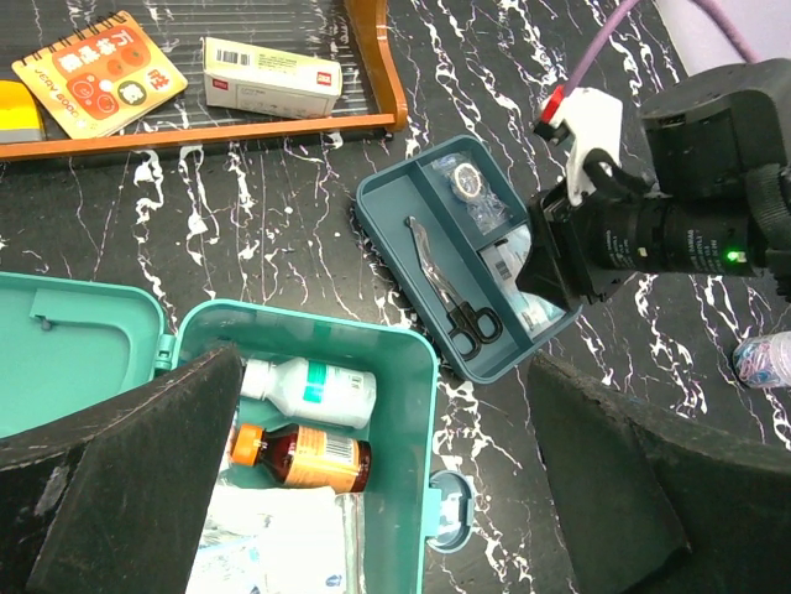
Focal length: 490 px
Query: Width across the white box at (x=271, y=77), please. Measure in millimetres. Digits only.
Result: 55
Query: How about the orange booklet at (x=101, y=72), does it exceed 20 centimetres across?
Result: no
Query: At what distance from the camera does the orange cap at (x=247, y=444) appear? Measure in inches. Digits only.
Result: 13.5
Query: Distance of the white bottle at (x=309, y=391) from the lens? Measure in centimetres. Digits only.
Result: 35.6
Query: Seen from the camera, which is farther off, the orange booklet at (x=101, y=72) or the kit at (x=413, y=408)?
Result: orange booklet
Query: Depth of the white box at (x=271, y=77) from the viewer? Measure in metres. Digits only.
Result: 0.400
